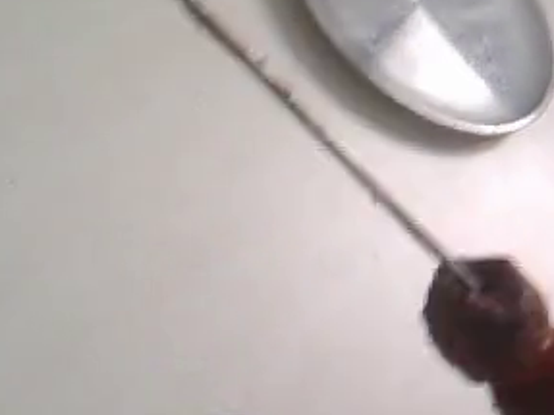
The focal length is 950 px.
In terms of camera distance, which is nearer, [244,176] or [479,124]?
[244,176]

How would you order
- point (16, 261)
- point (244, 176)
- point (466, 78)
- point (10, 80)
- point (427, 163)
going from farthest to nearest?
point (466, 78)
point (427, 163)
point (244, 176)
point (10, 80)
point (16, 261)

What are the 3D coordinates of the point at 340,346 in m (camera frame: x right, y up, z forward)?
(0.030, -0.065, 0.443)

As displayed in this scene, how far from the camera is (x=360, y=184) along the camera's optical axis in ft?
1.630

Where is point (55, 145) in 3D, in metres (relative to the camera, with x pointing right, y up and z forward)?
(-0.093, 0.026, 0.421)

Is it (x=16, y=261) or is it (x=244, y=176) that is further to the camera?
(x=244, y=176)

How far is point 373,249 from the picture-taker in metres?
0.481

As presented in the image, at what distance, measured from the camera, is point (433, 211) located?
515mm

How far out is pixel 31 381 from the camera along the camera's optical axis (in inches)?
14.50

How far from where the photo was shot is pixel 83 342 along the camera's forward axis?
385 millimetres

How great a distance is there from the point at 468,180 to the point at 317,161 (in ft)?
0.337

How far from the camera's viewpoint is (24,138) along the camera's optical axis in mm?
415

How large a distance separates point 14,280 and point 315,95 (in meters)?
0.198

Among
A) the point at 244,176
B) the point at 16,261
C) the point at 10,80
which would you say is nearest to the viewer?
the point at 16,261

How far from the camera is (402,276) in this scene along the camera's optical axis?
482 millimetres

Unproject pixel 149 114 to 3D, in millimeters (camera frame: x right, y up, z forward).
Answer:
(-58, 43, 453)

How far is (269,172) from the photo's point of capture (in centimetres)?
47.2

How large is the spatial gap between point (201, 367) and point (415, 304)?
0.416ft

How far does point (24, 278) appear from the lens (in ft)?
1.266

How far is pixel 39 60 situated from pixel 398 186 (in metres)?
0.191

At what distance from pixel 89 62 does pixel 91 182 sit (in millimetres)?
63

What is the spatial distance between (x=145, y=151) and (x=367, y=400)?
153mm

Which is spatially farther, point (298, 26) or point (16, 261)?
point (298, 26)
